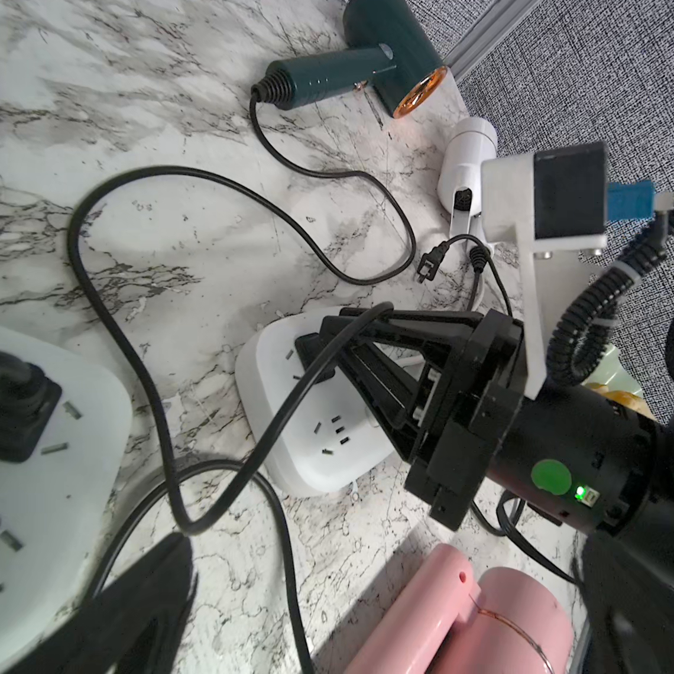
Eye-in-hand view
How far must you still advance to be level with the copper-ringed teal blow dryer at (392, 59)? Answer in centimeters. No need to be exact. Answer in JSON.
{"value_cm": 42}
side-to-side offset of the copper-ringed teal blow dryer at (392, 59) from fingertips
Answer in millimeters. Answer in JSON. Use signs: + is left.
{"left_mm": -15}
